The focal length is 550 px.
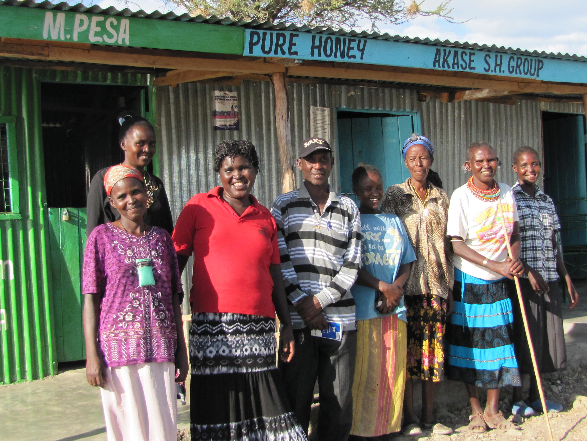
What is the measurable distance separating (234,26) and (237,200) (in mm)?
1958

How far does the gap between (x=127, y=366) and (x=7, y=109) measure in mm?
3074

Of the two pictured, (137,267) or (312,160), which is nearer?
(137,267)

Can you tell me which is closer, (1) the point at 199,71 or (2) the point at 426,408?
(2) the point at 426,408

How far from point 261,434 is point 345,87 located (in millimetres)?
4266

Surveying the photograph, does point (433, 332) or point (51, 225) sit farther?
point (51, 225)

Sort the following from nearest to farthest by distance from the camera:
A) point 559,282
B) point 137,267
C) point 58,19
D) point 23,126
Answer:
point 137,267 < point 58,19 < point 23,126 < point 559,282

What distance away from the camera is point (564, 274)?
4.12 metres

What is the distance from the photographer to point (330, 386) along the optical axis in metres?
3.03

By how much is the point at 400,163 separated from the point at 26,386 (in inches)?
174

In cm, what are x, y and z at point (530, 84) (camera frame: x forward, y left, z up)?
(615, -265, 152)

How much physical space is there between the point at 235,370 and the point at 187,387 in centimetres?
168

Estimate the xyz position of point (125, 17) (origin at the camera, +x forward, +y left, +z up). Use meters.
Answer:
(3.80, 1.16, 1.40)

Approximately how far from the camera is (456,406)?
4.08 m

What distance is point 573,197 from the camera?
826cm

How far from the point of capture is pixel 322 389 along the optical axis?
3.06 m

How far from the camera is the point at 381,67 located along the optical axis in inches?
208

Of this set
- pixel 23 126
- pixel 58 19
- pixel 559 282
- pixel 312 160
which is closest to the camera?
pixel 312 160

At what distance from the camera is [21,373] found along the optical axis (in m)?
4.54

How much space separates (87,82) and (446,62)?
3259 millimetres

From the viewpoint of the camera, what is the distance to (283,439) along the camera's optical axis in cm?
275

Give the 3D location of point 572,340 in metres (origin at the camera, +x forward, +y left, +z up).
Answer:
(5.10, -2.59, -1.11)

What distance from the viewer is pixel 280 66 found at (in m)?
4.67
